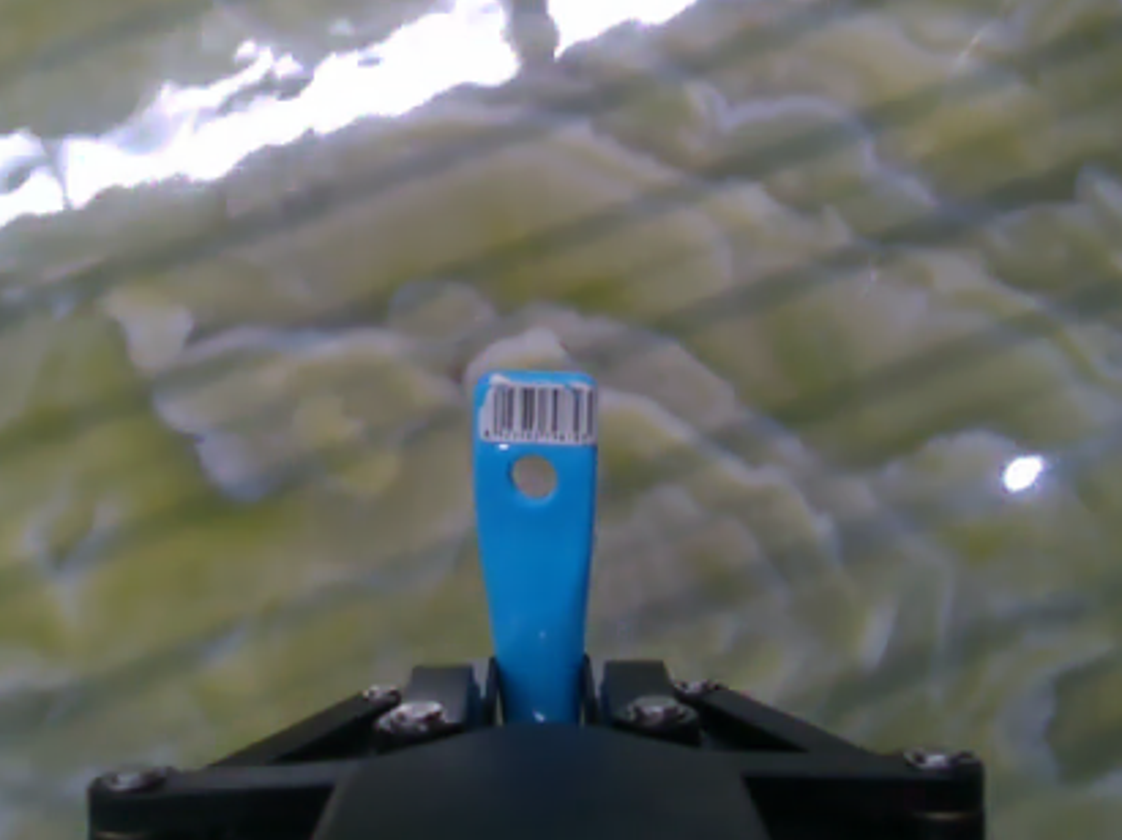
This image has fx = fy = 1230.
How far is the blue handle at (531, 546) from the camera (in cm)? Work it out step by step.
Actual size: about 1.4 cm
Opposite edges: (481, 546), (591, 546)
Apparent size = 591 - 481 = 110 px
Depth = focal length * actual size / apparent size = 1230 * 1.4 / 110 = 15.7 cm
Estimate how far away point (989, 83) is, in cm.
39.6
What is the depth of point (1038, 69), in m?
0.397
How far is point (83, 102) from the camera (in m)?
0.397
